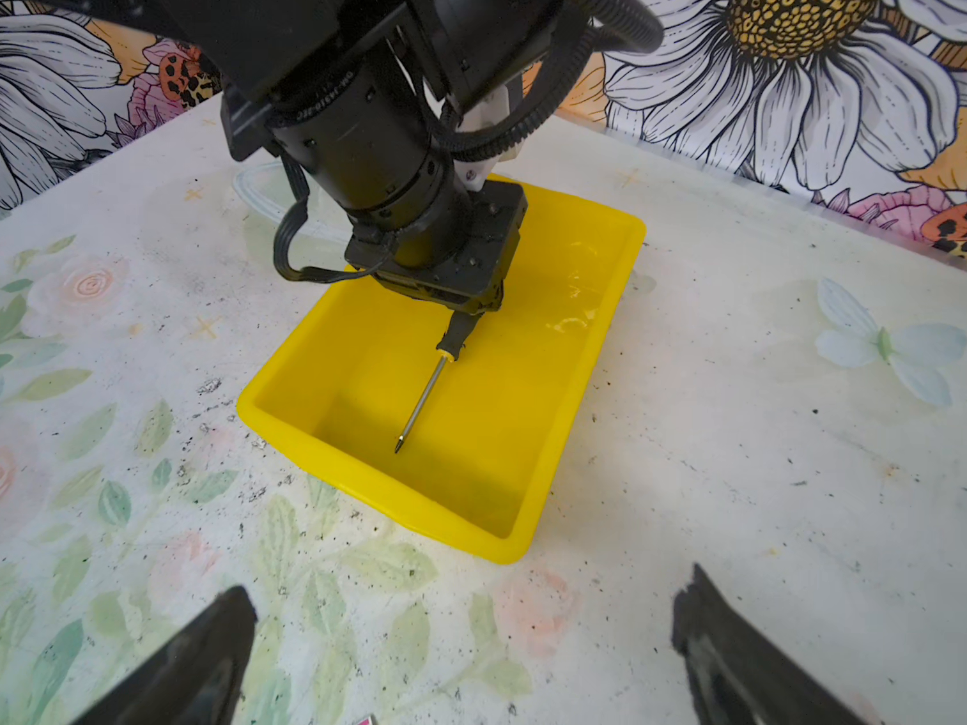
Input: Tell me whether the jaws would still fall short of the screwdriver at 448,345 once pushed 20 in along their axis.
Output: no
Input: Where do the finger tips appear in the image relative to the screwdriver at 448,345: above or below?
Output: below
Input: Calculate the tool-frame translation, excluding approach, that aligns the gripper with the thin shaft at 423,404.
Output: 28 mm to the left, then 82 mm down
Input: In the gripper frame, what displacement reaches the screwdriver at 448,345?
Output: 9 mm to the left, then 44 mm down, then 220 mm forward
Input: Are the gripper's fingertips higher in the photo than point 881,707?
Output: yes
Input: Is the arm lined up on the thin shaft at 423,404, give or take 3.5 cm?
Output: no
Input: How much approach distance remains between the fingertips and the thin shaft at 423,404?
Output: 208 mm
